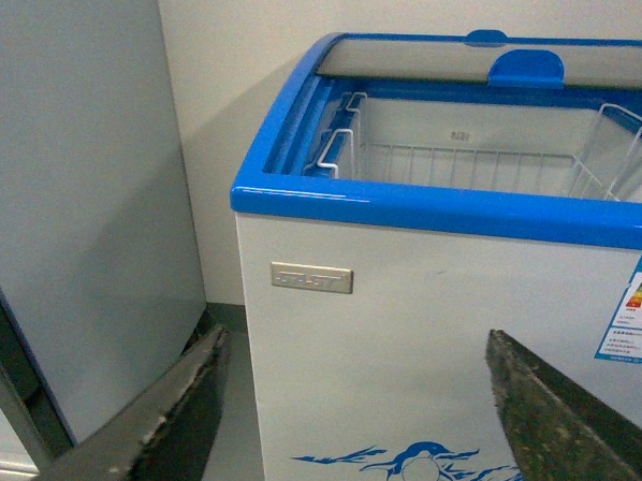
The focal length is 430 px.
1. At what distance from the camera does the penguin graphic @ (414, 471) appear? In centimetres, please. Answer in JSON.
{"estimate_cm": 46.8}
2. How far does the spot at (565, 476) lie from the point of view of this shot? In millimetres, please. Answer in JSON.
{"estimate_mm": 73}
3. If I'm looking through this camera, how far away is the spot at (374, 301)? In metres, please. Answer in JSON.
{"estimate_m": 0.364}
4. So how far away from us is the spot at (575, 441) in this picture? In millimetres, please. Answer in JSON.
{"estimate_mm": 70}
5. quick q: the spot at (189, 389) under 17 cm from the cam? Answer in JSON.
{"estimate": true}
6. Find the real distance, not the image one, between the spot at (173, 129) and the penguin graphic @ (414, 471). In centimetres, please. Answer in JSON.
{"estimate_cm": 77.4}
